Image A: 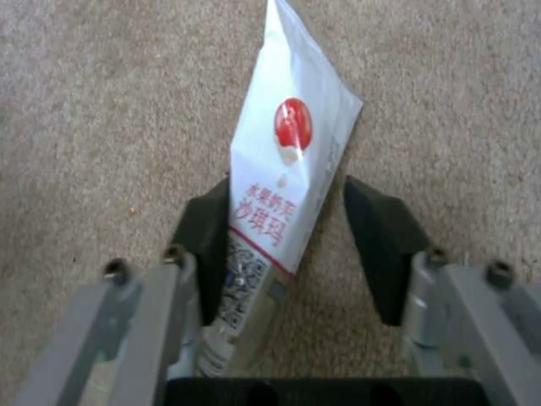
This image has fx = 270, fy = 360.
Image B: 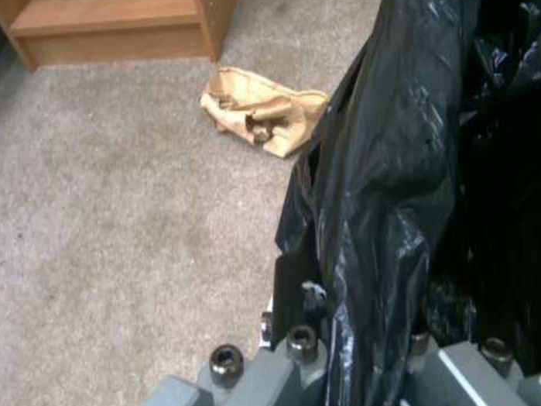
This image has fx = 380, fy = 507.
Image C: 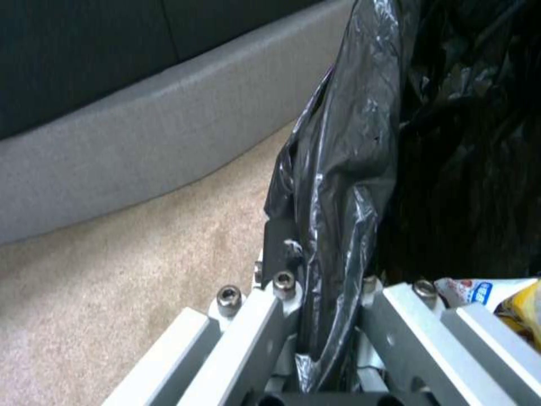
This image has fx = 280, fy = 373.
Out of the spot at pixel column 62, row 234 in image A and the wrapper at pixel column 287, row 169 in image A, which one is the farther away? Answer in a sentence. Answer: Seen from the camera, of the spot at pixel column 62, row 234 in image A and the wrapper at pixel column 287, row 169 in image A the further one is the spot at pixel column 62, row 234 in image A.
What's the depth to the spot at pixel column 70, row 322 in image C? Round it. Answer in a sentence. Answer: The spot at pixel column 70, row 322 in image C sits 46 cm from the camera.
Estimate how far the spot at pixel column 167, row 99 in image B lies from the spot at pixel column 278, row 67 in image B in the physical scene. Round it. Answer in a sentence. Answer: The distance separating the spot at pixel column 278, row 67 in image B and the spot at pixel column 167, row 99 in image B is roughly 19 cm.
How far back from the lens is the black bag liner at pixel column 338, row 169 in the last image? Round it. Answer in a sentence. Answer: The camera is separated from the black bag liner at pixel column 338, row 169 in the last image by 10 cm.
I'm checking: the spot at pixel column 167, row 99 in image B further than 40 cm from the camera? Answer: yes
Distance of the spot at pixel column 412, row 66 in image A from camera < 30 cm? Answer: yes
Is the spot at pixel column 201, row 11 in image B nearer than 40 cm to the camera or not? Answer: no
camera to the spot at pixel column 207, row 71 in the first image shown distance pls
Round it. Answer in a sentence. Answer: From the lens, the spot at pixel column 207, row 71 in the first image shown is about 16 cm away.
